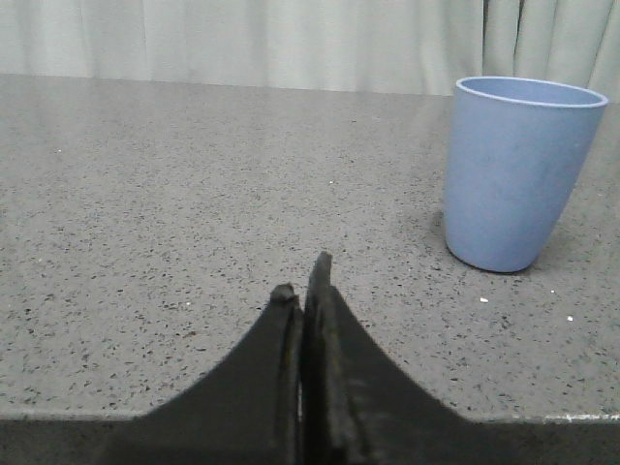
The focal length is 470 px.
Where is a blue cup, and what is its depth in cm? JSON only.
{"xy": [521, 135], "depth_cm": 24.1}
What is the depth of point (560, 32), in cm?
74.1
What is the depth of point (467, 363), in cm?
21.8
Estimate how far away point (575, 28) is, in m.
0.736
